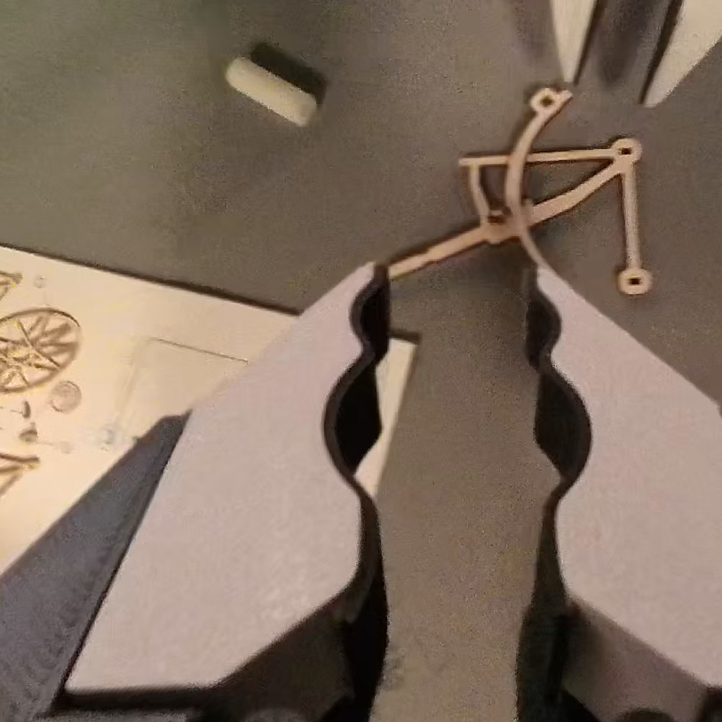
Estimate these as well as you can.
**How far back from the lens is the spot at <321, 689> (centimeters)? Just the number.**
7.2

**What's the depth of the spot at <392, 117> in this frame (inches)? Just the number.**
8.3

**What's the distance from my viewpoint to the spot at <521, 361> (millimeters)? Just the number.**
185

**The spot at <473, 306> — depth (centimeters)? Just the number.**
19.2

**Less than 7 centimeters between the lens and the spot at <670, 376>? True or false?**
False

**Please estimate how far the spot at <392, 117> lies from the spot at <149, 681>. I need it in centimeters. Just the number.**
17.8

